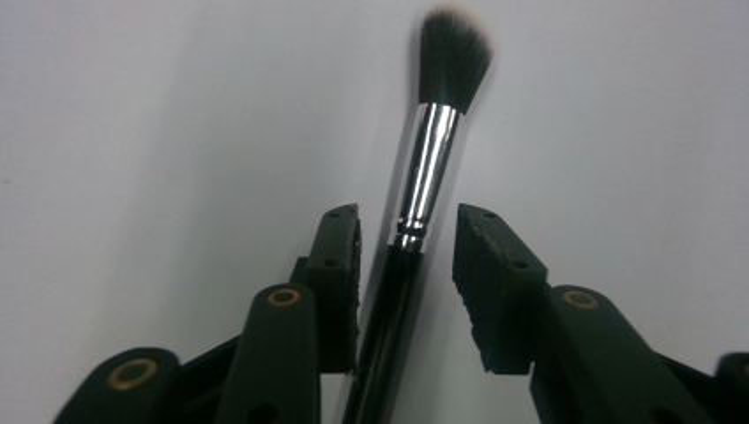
Query: If the photo is revealed on screen with a downward wipe, which of the mascara brush @ [456, 50] or the brush ferrule @ [438, 115] shows up first?
A: the mascara brush
B: the brush ferrule
Result: A: the mascara brush
Query: When a scanner sweeps this picture from top to bottom, does it reach the mascara brush @ [456, 50] later than the brush ferrule @ [438, 115]?
A: no
B: yes
Result: A: no
